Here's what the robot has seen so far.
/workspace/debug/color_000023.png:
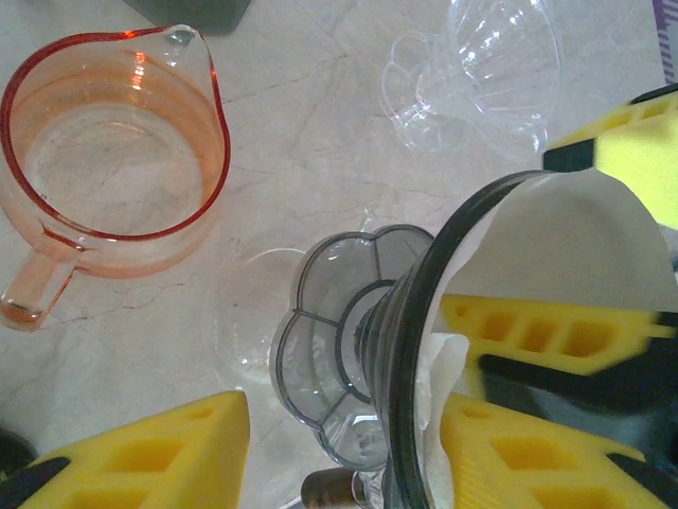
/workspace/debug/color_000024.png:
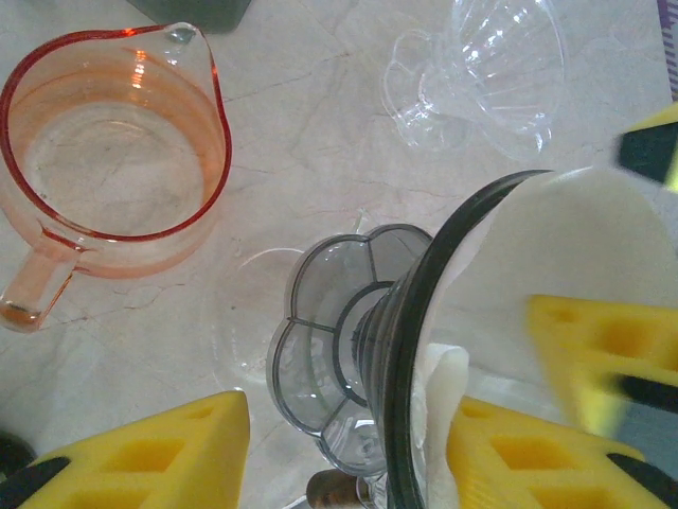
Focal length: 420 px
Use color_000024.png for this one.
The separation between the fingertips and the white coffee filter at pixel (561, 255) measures 8 cm.
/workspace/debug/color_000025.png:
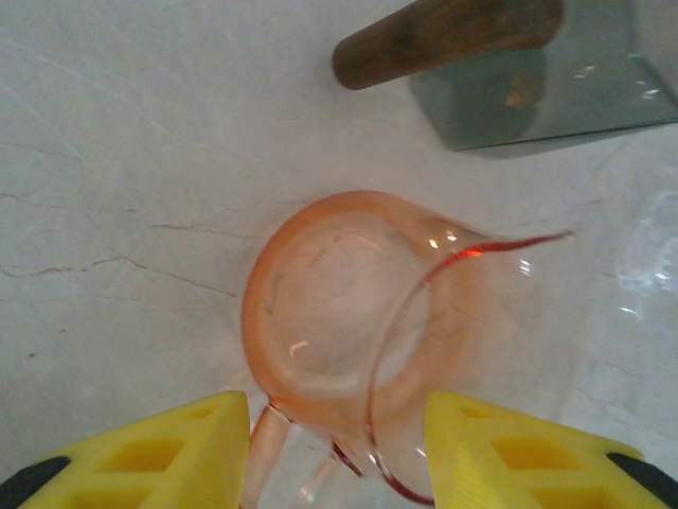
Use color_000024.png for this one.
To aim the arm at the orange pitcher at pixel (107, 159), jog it 12 cm left and 2 cm up.
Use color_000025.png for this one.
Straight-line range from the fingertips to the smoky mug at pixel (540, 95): 13 cm.
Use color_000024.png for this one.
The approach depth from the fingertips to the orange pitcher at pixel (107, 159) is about 15 cm.
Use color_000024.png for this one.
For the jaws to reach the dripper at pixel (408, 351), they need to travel 1 cm right, 2 cm up and 1 cm back.
